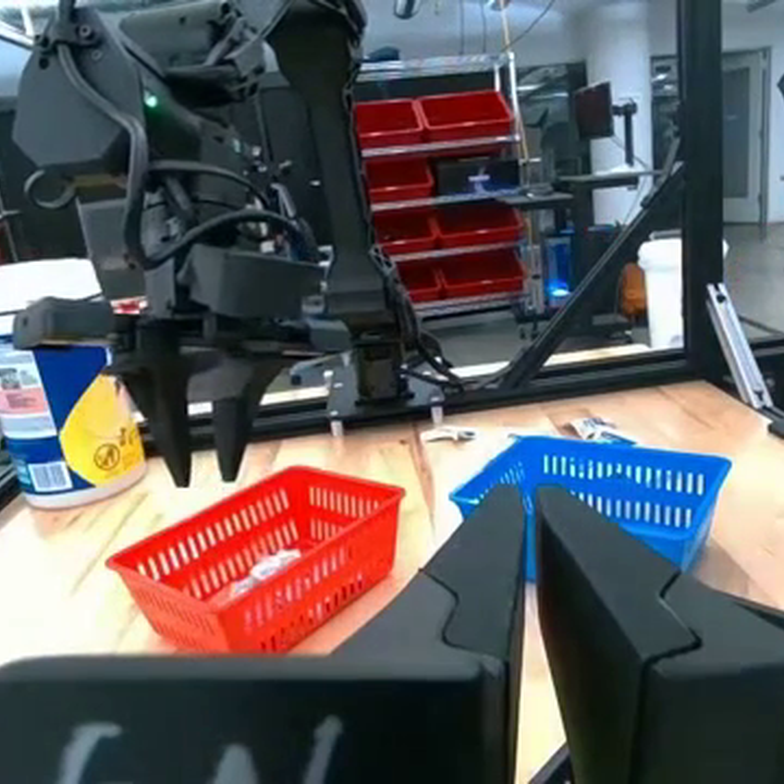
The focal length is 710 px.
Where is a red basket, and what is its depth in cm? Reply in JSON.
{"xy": [319, 512], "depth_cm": 50.8}
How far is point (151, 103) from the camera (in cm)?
33.0
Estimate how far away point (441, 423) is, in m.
0.765
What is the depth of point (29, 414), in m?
0.606
